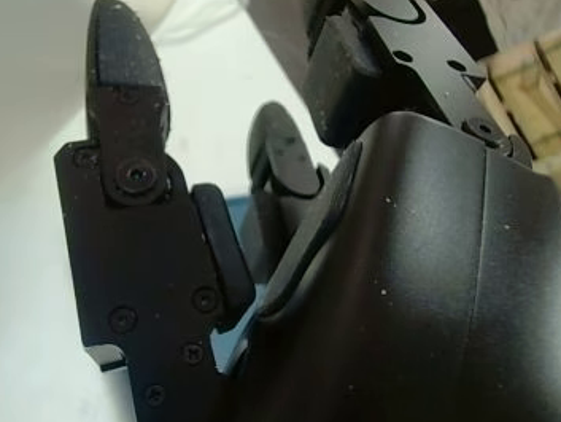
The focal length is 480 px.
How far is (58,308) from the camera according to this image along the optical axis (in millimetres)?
254

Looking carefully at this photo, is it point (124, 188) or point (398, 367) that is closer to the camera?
point (398, 367)

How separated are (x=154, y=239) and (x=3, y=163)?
0.166 metres

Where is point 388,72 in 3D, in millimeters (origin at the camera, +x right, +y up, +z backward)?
(21, 28, -99)

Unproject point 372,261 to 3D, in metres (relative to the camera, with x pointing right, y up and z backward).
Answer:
(0.012, -0.006, -0.062)

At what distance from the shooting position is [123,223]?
0.077 metres

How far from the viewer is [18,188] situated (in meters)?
0.262

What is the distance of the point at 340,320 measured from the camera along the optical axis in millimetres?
58

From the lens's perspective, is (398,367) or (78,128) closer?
(398,367)

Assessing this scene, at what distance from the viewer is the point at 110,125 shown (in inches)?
3.35

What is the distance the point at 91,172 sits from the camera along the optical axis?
8.0 cm

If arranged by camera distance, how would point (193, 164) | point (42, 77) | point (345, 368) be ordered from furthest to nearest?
1. point (193, 164)
2. point (42, 77)
3. point (345, 368)

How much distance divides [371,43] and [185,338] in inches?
2.82

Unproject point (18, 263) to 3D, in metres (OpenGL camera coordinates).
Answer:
(-0.140, -0.028, -0.245)

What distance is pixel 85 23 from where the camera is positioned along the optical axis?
5.94 inches

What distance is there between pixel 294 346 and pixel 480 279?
0.026 meters

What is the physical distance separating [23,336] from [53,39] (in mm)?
154

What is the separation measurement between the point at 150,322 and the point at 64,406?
206 millimetres

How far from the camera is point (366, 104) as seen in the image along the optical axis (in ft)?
0.336

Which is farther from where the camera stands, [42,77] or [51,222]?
[51,222]

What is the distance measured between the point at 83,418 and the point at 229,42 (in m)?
0.435

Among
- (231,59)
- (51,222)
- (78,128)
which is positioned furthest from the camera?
(231,59)

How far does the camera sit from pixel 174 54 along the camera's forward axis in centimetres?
45.1
